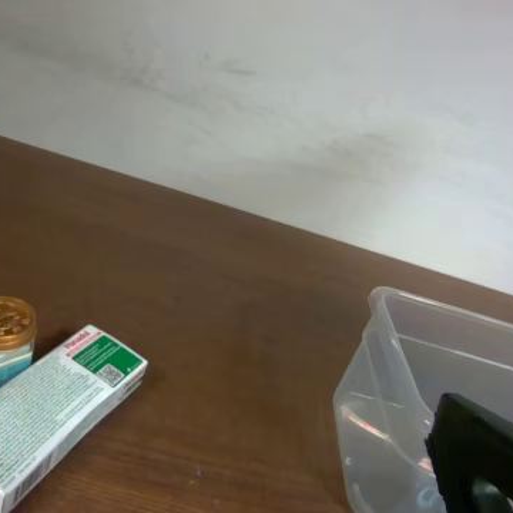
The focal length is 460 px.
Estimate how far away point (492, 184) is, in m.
0.591
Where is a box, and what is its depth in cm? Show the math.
Location: (42, 412)
Edges: (13, 380), (74, 444)
Size in the image = √((74 − 13)² + (444 − 380)²) = 88 px
Real size ≈ 5.0 cm
Depth = focal length × real size / size in the image = 460 × 5.0 / 88 = 26.1 cm
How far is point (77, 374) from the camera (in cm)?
27.8
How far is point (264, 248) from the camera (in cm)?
55.9
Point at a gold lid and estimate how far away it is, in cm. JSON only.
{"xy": [0, 321], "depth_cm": 26.6}
